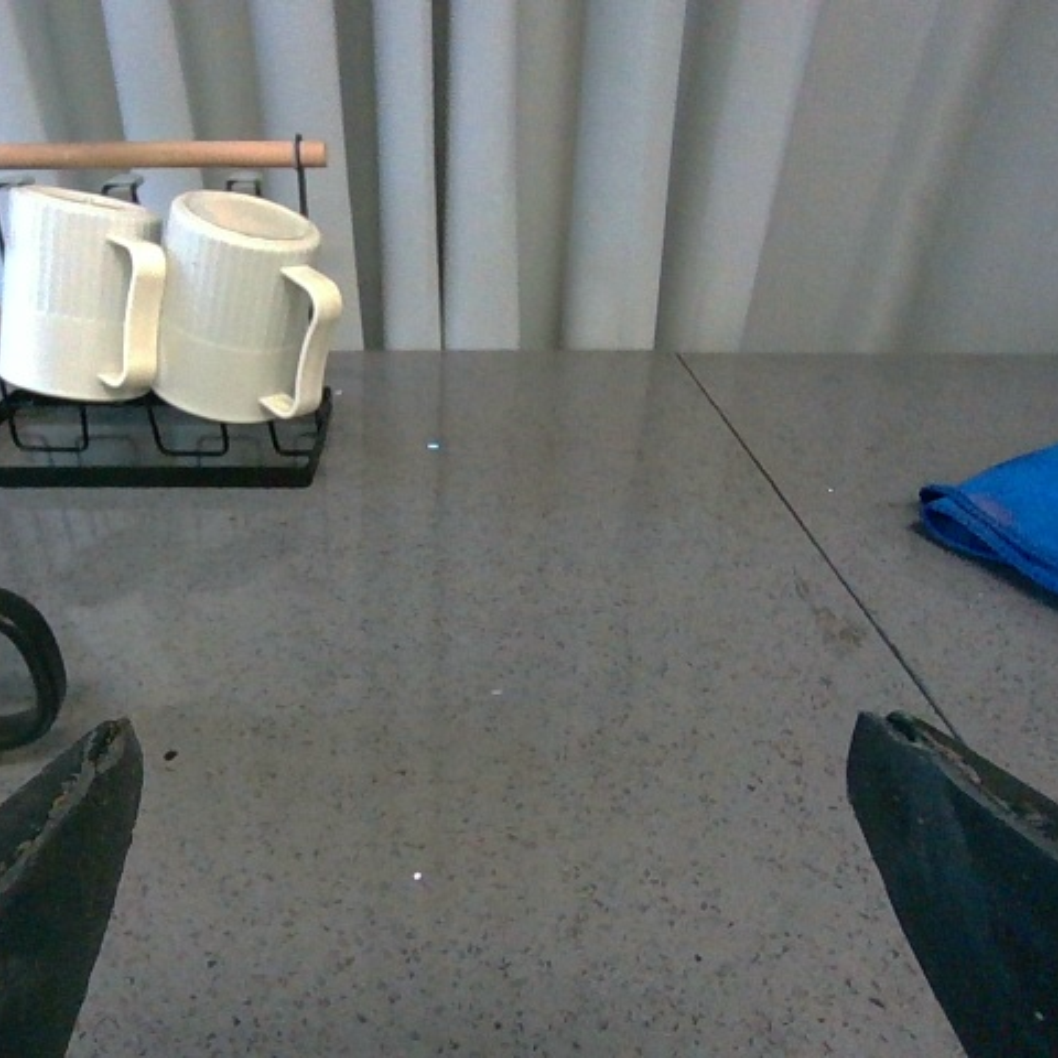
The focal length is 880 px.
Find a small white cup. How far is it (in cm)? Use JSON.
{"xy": [84, 265], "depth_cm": 43.7}
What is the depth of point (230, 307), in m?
0.430
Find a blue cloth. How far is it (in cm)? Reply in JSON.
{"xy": [1026, 516], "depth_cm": 41.4}
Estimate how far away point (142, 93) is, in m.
0.627
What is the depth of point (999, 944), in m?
0.078
